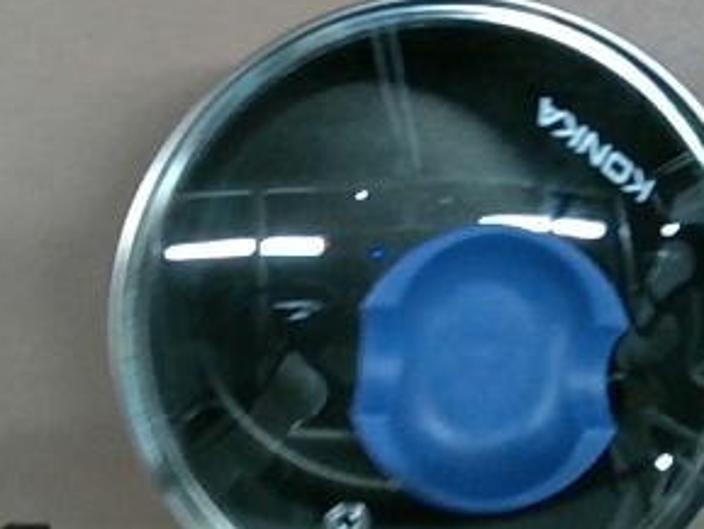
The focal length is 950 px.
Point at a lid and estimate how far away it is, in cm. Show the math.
Position in the image: (410, 120)
Edges: (184, 522), (698, 108)
Apparent size = sqrt((698 - 184)^2 + (522 - 108)^2) = 660 px
Actual size: about 16.8 cm
Distance from the camera = focal length * actual size / apparent size = 950 * 16.8 / 660 = 24.2 cm
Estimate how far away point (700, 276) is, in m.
0.248
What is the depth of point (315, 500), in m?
0.239
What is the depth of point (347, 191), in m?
0.237
